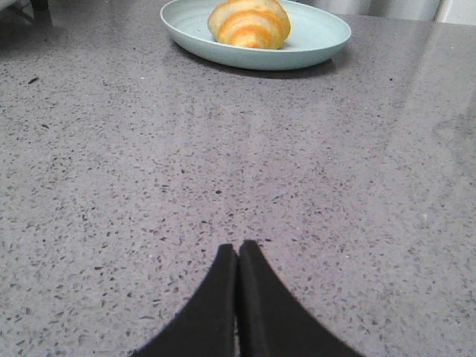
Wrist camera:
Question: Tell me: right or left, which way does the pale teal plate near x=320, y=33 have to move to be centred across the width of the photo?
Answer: Left.

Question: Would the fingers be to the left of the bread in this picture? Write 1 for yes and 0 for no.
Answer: 1

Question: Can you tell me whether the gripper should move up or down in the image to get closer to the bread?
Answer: Up.

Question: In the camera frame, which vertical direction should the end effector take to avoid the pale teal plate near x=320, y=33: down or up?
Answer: Down.

